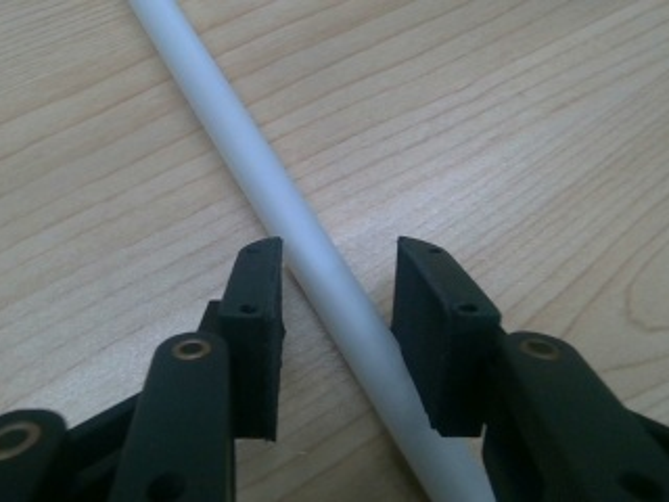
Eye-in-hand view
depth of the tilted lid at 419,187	Not visible
rod (x, y)	310,252
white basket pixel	Not in frame
